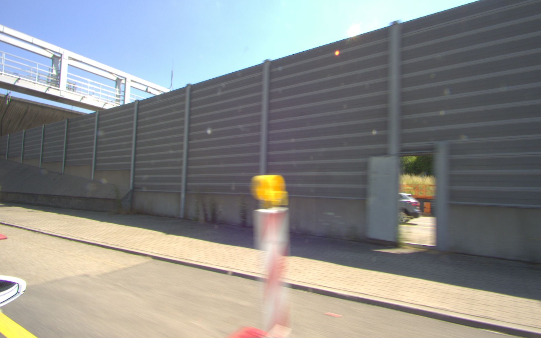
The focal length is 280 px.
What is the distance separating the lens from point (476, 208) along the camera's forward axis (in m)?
5.78

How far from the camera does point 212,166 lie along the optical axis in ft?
34.5

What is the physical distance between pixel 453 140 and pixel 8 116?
38431 mm

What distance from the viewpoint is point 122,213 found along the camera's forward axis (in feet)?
41.9

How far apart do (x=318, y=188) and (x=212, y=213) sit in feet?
14.0

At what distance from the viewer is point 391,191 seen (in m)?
6.60

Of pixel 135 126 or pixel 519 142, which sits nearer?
pixel 519 142

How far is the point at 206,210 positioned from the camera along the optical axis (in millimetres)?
10428

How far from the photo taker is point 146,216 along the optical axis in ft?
40.5

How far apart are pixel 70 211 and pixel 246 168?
10504 millimetres

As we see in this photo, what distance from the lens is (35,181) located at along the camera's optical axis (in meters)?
18.4

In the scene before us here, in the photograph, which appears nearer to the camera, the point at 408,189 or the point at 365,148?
the point at 365,148

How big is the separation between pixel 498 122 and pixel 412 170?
5390cm

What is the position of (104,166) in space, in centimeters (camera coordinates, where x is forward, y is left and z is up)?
(1530, 917, 41)

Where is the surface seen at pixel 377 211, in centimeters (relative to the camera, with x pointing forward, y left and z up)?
(674, -260, -88)

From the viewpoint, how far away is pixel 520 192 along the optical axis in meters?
5.46

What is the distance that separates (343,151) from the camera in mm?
7595

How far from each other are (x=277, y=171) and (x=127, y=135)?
9535 millimetres

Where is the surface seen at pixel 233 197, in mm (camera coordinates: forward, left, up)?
(9716, 1323, -795)

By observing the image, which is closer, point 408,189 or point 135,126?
point 135,126

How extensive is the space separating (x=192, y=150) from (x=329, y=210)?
6.31m

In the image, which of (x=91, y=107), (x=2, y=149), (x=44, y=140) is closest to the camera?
(x=91, y=107)

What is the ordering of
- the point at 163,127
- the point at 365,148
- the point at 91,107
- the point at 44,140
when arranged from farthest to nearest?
the point at 44,140 → the point at 91,107 → the point at 163,127 → the point at 365,148
